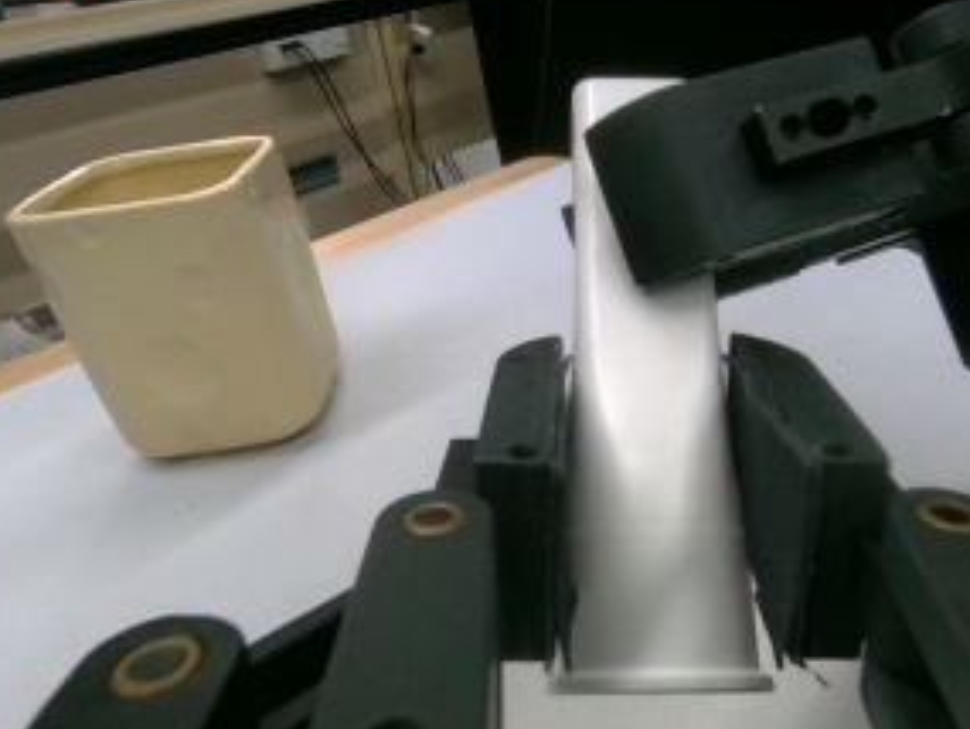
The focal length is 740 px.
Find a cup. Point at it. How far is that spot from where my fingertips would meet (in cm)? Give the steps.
Where the fingertips would meet: pixel (636, 400), depth ≈ 11.2 cm
Cup: pixel (161, 236), depth ≈ 24.8 cm
Ahead = object depth - fingertip depth = 24.8 - 11.2 = 13.6 cm
Right of the fingertips ≈ -14.7 cm
Down from the fingertips ≈ -4.7 cm
Distance = √(ahead² + right² + down²) = √(13.6² + (-14.7)² + (-4.7)²) = 20.6 cm
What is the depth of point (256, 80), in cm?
136.8
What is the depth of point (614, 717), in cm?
18.8
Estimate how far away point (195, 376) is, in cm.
27.6
